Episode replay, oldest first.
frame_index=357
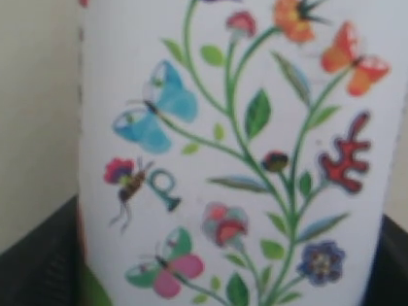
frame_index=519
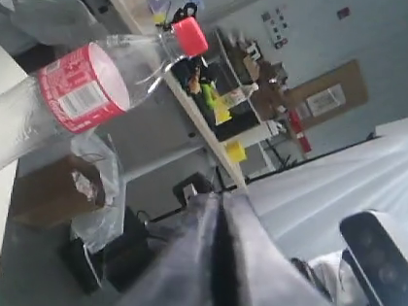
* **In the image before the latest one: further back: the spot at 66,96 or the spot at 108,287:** the spot at 66,96
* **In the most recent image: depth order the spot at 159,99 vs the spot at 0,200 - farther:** the spot at 159,99
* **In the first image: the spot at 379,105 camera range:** 7 centimeters
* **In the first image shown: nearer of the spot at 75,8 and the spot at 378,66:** the spot at 378,66
